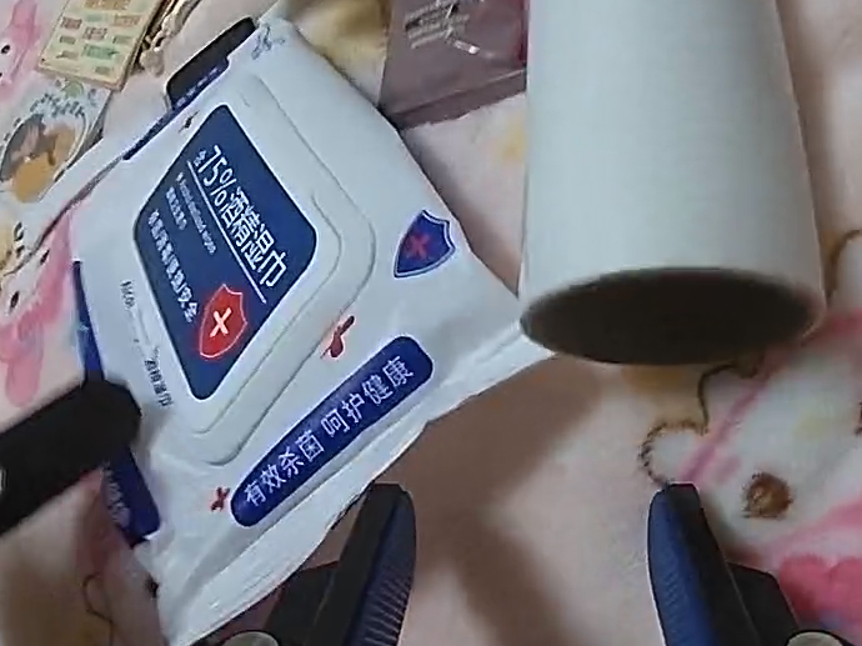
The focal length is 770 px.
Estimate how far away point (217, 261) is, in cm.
16.2
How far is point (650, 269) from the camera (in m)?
0.093
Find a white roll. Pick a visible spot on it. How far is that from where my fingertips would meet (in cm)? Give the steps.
Where the fingertips would meet: pixel (534, 517), depth: about 12.9 cm
White roll: pixel (667, 180), depth: about 9.6 cm
Ahead = object depth - fingertip depth = 9.6 - 12.9 = -3.3 cm
Right of the fingertips: about 1.7 cm
Down from the fingertips: about -5.2 cm
Straight-line distance = sqrt(ahead^2 + right^2 + down^2) = sqrt((-3.3)^2 + 1.7^2 + (-5.2)^2) = 6.4 cm
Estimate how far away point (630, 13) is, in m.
0.105
